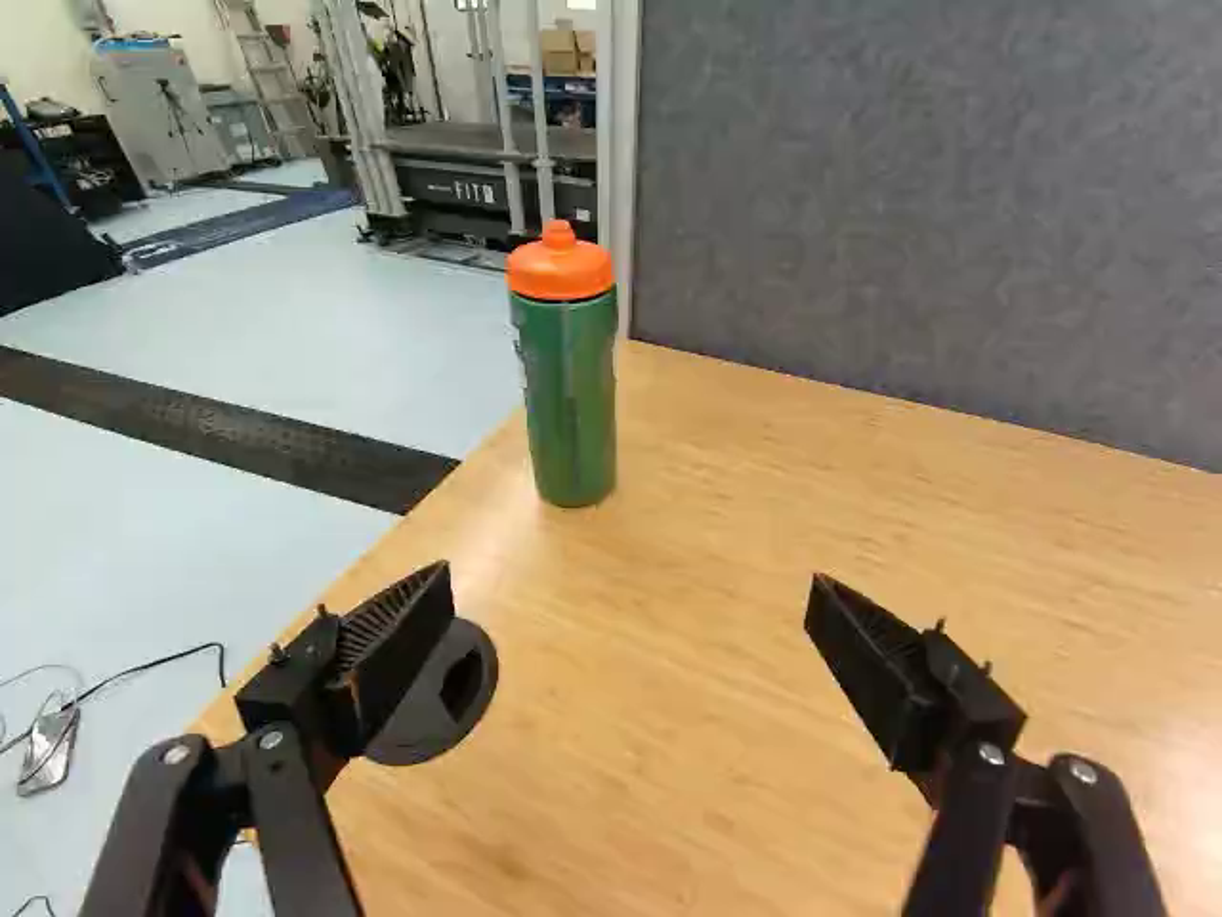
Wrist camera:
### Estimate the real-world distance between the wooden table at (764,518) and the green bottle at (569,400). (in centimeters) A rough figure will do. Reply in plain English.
The estimated distance from the green bottle at (569,400) to the wooden table at (764,518) is 21 centimeters.

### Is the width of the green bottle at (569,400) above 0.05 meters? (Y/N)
Y.

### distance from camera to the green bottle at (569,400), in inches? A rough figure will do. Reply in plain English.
From the lens, the green bottle at (569,400) is about 13 inches away.

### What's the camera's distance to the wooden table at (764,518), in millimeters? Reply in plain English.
The distance from the camera to the wooden table at (764,518) is 412 millimeters.

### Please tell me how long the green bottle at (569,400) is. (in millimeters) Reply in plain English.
The object referred to as the green bottle at (569,400) is roughly 223 millimeters long.

